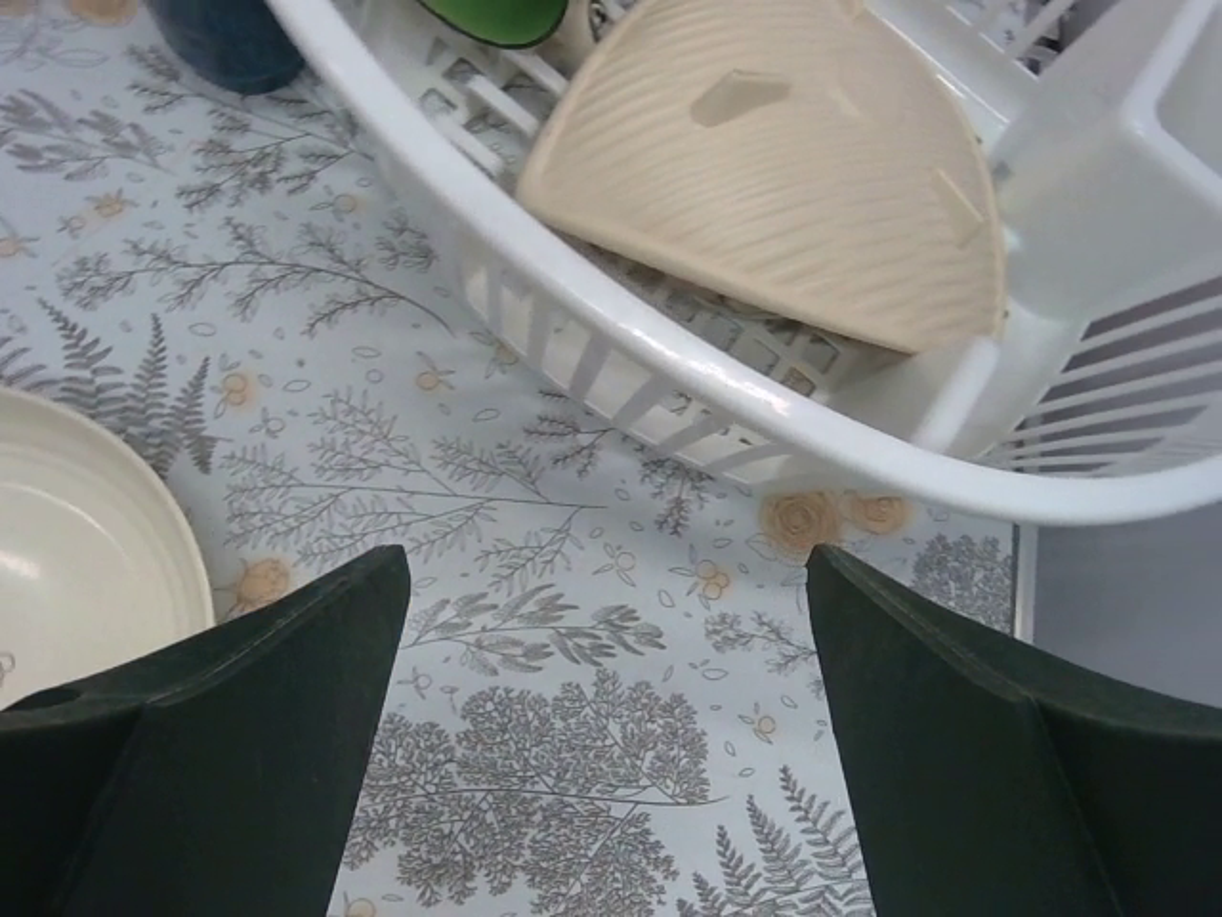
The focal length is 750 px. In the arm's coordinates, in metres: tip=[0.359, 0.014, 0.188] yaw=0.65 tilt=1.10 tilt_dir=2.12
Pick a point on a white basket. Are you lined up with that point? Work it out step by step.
White basket: at (1127, 319)
Where the gripper would land, going straight down: (533, 600)
Error right in the image ≈ 0.266 m
Error up in the image ≈ 0.127 m
Image right, in the arm's axes = (cos(yaw), sin(yaw)) = (cos(0.65), sin(0.65)) = (0.796, 0.605)
Image up, in the arm's axes = (-sin(yaw), cos(yaw)) = (-0.605, 0.796)
Move = error right · image right + error up · image up = 0.266 · (0.796, 0.605) + 0.127 · (-0.605, 0.796) = (0.135, 0.262) m
Goal = tip + move = (0.359, 0.014) + (0.135, 0.262) = (0.494, 0.276) m
Distance to move = √(0.135² + 0.262²) = 0.295 m
Lined up (within 0.02 m)? 0.295 ≥ 0.02, so no
